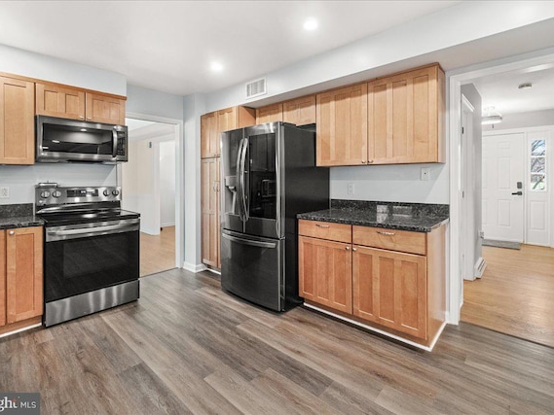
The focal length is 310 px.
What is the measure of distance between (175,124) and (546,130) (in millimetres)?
6697

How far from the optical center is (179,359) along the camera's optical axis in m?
2.29

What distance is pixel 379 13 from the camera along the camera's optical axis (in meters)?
2.32

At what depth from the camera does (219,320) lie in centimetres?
293

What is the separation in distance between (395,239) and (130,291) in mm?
2727

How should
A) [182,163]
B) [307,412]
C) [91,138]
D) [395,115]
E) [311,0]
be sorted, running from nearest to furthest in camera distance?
[307,412] < [311,0] < [395,115] < [91,138] < [182,163]

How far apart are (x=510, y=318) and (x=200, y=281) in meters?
3.42

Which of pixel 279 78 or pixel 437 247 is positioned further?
pixel 279 78

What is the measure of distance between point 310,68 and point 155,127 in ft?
14.5

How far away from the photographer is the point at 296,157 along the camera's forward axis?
313 cm

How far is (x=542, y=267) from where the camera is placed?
4.38m

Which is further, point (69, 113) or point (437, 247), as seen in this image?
point (69, 113)

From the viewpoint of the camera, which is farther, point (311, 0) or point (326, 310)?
point (326, 310)

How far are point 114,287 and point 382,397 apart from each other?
8.82 ft

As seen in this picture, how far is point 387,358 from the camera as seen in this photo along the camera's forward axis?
2268 mm

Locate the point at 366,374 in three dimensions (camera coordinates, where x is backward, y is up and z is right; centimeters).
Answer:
(-207, -113, 60)

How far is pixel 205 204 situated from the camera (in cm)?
440

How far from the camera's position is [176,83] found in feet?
13.1

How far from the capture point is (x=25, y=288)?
2712 mm

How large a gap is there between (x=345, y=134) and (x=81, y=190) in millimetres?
2902

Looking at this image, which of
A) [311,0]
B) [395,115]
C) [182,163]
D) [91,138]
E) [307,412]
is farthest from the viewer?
[182,163]

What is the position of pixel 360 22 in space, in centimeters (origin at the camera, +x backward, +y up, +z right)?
(-246, 147, 67)

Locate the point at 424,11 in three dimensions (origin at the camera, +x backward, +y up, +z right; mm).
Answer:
(-2281, 1463, 1095)
